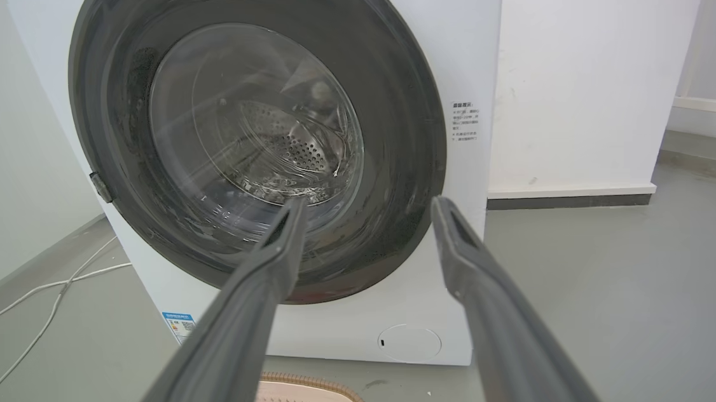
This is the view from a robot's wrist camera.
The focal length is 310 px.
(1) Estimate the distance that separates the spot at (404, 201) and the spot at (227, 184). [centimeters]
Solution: Approx. 29.8 centimeters.
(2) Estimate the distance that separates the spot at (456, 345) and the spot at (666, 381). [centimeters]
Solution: Approx. 38.2 centimeters.
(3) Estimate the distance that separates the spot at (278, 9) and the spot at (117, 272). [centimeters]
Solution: Approx. 111.3 centimeters.
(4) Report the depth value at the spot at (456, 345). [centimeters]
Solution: Approx. 56.5 centimeters.
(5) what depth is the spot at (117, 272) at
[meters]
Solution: Approx. 1.047 meters.
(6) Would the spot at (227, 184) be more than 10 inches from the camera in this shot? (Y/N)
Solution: Y.
